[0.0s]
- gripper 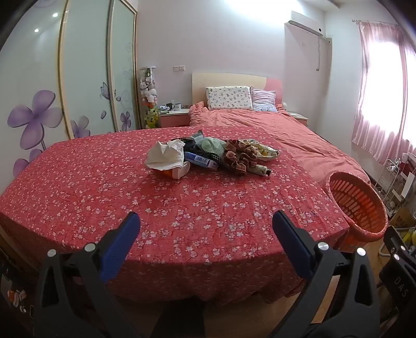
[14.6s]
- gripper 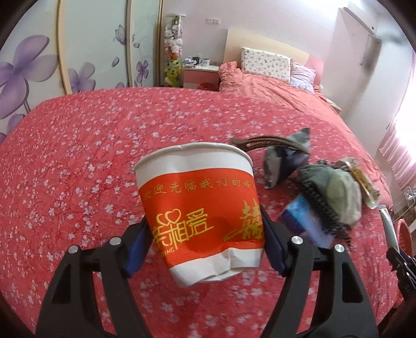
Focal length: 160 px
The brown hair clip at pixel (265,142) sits 188 mm from the camera.
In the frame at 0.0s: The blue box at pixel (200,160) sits 351 mm from the camera.
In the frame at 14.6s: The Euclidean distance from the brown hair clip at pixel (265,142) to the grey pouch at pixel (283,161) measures 37 mm.
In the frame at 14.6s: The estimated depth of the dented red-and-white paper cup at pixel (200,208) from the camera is 84 mm.
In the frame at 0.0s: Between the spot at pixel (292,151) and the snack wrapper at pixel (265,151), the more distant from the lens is the spot at pixel (292,151).
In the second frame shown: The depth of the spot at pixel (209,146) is 98 mm.
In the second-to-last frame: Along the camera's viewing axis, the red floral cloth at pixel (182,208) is 281 mm out.
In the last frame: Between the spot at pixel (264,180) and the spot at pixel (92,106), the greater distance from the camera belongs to the spot at pixel (92,106).
